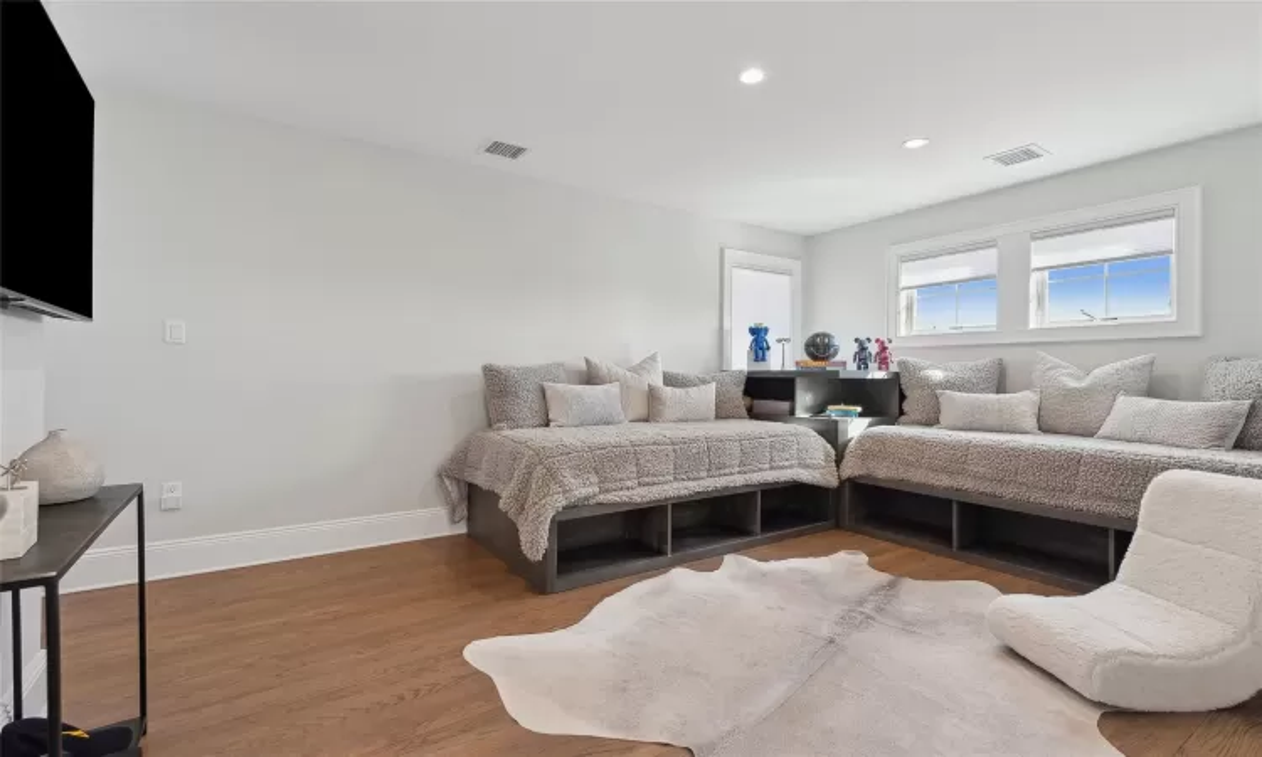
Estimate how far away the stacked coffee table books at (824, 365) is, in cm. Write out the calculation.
Opposite edges: (795, 365), (847, 365)
Physical size: about 38.4 cm
Size in pixels = 847 - 795 = 52 px
Focal length: about 580 px
Distance from the camera = focal length * physical size / size in pixels = 580 * 38.4 / 52 = 428.3 cm
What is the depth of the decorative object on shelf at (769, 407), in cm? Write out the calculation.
Opposite edges: (747, 408), (792, 410)
Physical size: about 32.5 cm
Size in pixels = sqrt((792 - 747)^2 + (410 - 408)^2) = 45 px
Distance from the camera = focal length * physical size / size in pixels = 580 * 32.5 / 45 = 418.9 cm
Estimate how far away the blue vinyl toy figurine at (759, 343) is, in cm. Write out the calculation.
Opposite edges: (759, 323), (760, 368)
Physical size: about 36.9 cm
Size in pixels = sqrt((760 - 759)^2 + (368 - 323)^2) = 45 px
Distance from the camera = focal length * physical size / size in pixels = 580 * 36.9 / 45 = 475.6 cm
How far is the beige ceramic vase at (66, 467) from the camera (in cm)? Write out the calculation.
Opposite edges: (47, 433), (92, 496)
Physical size: about 17.8 cm
Size in pixels = sqrt((92 - 47)^2 + (496 - 433)^2) = 77 px
Distance from the camera = focal length * physical size / size in pixels = 580 * 17.8 / 77 = 134.1 cm
